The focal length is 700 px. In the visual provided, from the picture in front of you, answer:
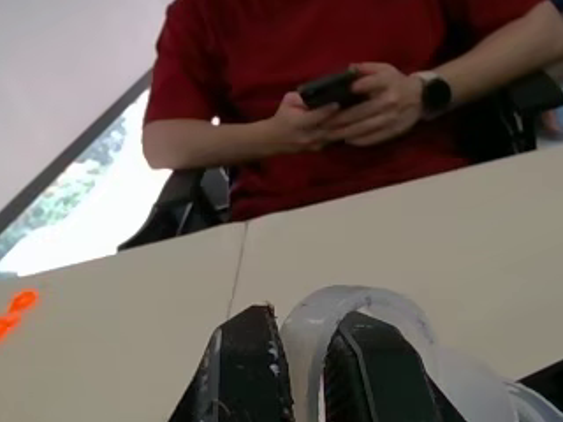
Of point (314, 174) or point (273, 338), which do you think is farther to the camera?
point (314, 174)

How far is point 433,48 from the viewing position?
1.059 meters

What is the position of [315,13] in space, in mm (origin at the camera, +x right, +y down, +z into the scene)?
(49, -290, 1057)

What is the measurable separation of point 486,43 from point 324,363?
992mm

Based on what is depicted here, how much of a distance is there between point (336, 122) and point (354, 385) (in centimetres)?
85.4

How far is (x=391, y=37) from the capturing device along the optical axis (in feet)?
3.426

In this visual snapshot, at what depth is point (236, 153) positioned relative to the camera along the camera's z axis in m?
1.036

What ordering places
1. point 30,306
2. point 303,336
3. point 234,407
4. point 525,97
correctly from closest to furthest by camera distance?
point 234,407, point 303,336, point 30,306, point 525,97

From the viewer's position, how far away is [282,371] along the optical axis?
0.255ft

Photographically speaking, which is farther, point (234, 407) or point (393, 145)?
point (393, 145)

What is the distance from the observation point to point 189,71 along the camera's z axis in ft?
3.637

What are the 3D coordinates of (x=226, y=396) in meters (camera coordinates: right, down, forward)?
(-0.006, 0.019, 0.071)

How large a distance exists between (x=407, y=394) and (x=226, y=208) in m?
1.066

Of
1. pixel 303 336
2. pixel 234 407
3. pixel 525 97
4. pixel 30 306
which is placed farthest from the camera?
pixel 525 97

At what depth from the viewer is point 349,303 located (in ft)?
0.325

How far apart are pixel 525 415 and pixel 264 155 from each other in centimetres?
92.6

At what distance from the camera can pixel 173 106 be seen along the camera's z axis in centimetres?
109.8

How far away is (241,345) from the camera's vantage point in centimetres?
8.3

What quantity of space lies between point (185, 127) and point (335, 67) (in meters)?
0.240

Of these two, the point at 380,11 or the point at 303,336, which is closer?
the point at 303,336

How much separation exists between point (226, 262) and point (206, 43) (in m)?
0.597

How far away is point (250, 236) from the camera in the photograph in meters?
0.628

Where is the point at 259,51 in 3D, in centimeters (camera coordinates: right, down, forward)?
(-3.5, -24.0, 107.9)
